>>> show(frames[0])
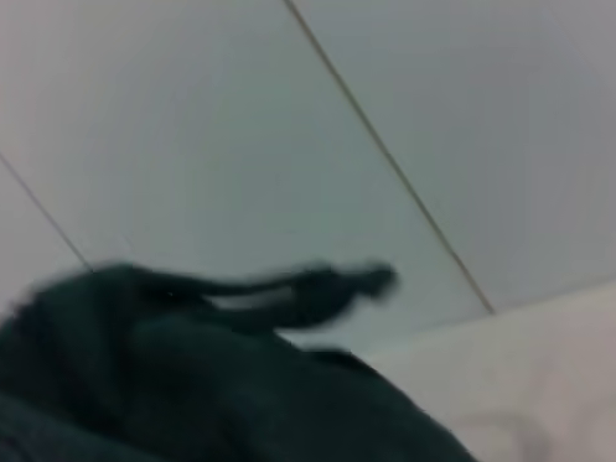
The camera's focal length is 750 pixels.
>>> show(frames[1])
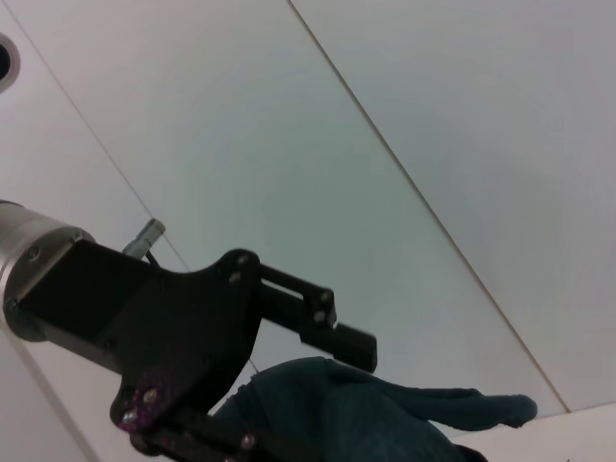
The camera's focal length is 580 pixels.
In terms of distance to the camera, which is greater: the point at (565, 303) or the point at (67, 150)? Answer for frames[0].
I think the point at (67, 150).
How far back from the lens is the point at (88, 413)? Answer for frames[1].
47.0 in.
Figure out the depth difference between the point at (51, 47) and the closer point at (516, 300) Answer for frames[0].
Estimated 3.2 in.
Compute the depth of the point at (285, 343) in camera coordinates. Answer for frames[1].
Somewhere near 27.7 in.
